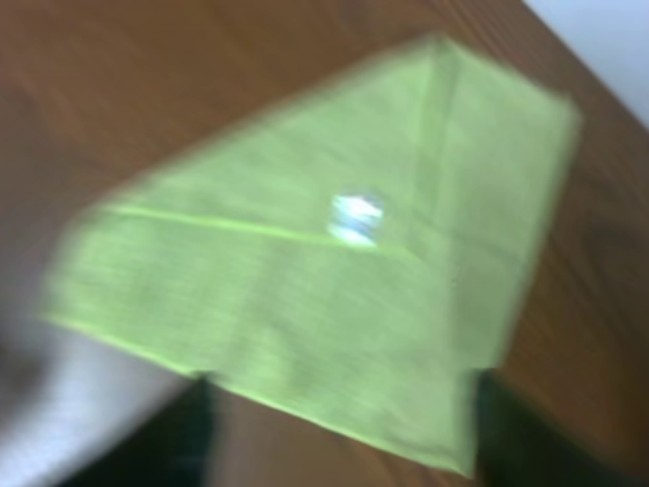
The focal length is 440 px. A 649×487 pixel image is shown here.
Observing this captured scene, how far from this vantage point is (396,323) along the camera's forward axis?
309 millimetres

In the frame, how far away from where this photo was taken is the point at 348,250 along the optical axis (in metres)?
0.315

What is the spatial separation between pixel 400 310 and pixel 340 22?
0.748 ft

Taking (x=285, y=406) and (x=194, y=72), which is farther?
(x=194, y=72)

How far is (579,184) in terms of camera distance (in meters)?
0.339

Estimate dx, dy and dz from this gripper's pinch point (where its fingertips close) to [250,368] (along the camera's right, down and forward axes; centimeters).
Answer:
(-5.2, 4.9, 20.0)

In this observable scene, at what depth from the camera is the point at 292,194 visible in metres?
0.318

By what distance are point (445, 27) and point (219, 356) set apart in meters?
0.306

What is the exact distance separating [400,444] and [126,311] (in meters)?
0.205

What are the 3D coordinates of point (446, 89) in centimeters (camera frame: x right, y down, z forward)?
(9.7, -12.1, 34.1)

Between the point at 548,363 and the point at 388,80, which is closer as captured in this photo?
the point at 548,363

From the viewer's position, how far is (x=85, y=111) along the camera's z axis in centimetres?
31.5

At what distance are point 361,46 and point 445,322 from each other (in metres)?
0.221

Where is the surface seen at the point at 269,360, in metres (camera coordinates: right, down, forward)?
(-0.037, 0.079, 0.297)

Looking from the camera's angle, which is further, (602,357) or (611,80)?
(611,80)

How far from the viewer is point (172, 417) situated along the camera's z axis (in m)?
0.071

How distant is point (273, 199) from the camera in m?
0.316

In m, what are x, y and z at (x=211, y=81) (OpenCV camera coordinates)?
(-0.084, -0.120, 0.326)

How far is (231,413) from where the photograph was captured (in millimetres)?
291

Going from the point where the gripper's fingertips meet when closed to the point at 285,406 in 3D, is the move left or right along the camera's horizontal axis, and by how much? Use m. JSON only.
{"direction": "left", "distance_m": 0.028}

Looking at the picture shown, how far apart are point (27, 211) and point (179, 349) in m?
0.140

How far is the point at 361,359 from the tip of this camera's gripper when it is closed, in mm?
214

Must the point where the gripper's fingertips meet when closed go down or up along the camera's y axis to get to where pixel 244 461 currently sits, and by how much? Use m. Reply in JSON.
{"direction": "down", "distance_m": 0.108}

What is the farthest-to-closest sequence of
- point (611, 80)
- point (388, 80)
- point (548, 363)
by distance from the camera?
1. point (611, 80)
2. point (388, 80)
3. point (548, 363)

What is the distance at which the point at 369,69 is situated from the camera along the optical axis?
0.339 meters

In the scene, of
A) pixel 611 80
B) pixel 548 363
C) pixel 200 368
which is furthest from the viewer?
pixel 611 80

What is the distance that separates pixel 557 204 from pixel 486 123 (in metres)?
0.084
